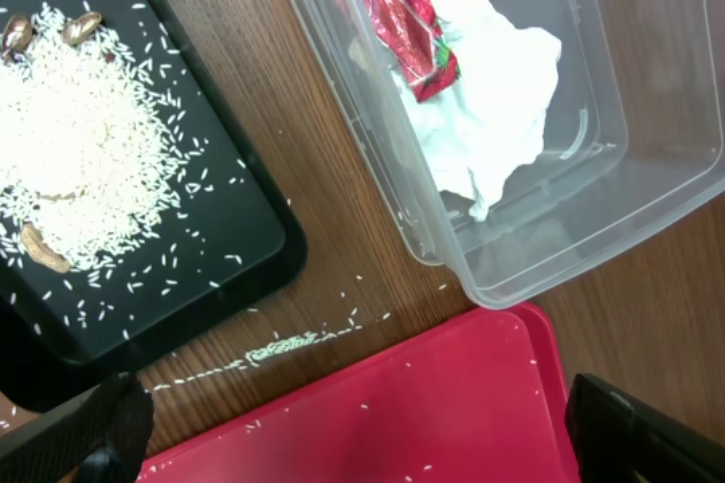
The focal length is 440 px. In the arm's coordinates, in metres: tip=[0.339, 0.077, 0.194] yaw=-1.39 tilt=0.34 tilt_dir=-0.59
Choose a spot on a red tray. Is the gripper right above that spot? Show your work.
Red tray: pixel (441, 411)
Going straight down, the gripper lands at: (284, 229)
Offset right in the picture ≈ 0.121 m
Offset up in the picture ≈ -0.155 m
Picture right, in the arm's axes = (cos(yaw), sin(yaw)) = (cos(-1.39), sin(-1.39)) = (0.180, -0.984)
Picture up, in the arm's axes = (-sin(yaw), cos(yaw)) = (0.984, 0.180)
Move = offset right × picture right + offset up × picture up = 0.121 × (0.180, -0.984) + (-0.155) × (0.984, 0.180) = (-0.131, -0.147) m
New position = tip + move = (0.339, 0.077) + (-0.131, -0.147) = (0.208, -0.070) m
Distance to move = √((-0.131)² + (-0.147)²) = 0.197 m
Lined up (within 0.02 m)? 0.197 ≥ 0.02, so no
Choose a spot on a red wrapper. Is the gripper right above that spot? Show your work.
Red wrapper: pixel (404, 19)
Going straight down, the gripper lands at: (284, 229)
Offset right in the picture ≈ 0.066 m
Offset up in the picture ≈ 0.123 m
Picture right, in the arm's axes = (cos(yaw), sin(yaw)) = (cos(-1.39), sin(-1.39)) = (0.180, -0.984)
Picture up, in the arm's axes = (-sin(yaw), cos(yaw)) = (0.984, 0.180)
Move = offset right × picture right + offset up × picture up = 0.066 × (0.180, -0.984) + 0.123 × (0.984, 0.180) = (0.133, -0.043) m
New position = tip + move = (0.339, 0.077) + (0.133, -0.043) = (0.472, 0.034) m
Distance to move = √(0.133² + (-0.043)²) = 0.140 m
Lined up (within 0.02 m)? 0.140 ≥ 0.02, so no
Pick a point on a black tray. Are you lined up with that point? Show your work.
Black tray: pixel (43, 366)
Going straight down, the gripper lands at: (284, 229)
Offset right in the picture ≈ -0.150 m
Offset up in the picture ≈ -0.079 m
Picture right, in the arm's axes = (cos(yaw), sin(yaw)) = (cos(-1.39), sin(-1.39)) = (0.180, -0.984)
Picture up, in the arm's axes = (-sin(yaw), cos(yaw)) = (0.984, 0.180)
Move = offset right × picture right + offset up × picture up = -0.150 × (0.180, -0.984) + (-0.079) × (0.984, 0.180) = (-0.105, 0.133) m
New position = tip + move = (0.339, 0.077) + (-0.105, 0.133) = (0.234, 0.210) m
Distance to move = √((-0.105)² + 0.133²) = 0.169 m
Lined up (within 0.02 m)? 0.169 ≥ 0.02, so no
